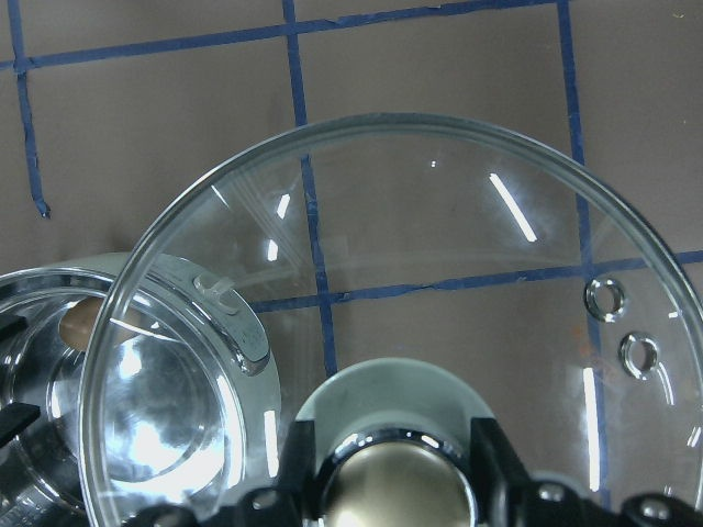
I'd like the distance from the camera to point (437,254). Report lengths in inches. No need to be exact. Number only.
18
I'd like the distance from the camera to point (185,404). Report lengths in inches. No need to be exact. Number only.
14
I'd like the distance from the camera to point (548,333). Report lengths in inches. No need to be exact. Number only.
18
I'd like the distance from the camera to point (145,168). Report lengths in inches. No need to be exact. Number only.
18
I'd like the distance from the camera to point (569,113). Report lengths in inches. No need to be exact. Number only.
17
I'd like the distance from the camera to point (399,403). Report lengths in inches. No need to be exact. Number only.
6
